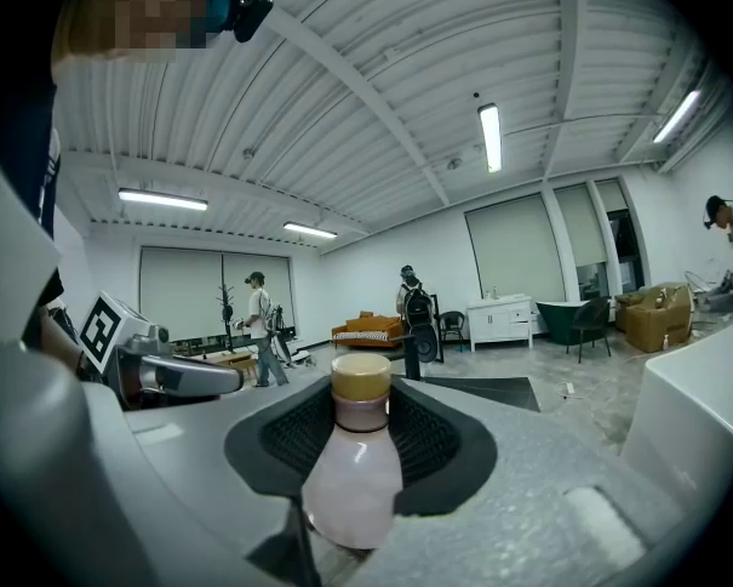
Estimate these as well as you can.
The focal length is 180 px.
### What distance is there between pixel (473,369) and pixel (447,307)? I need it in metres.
around 1.49 metres

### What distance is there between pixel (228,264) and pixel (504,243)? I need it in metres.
around 5.54 metres

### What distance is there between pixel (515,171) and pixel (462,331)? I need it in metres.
around 2.98 metres

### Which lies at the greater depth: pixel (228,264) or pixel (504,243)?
pixel (228,264)

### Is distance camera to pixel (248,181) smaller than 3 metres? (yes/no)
yes

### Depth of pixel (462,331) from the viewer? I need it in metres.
around 3.13 metres

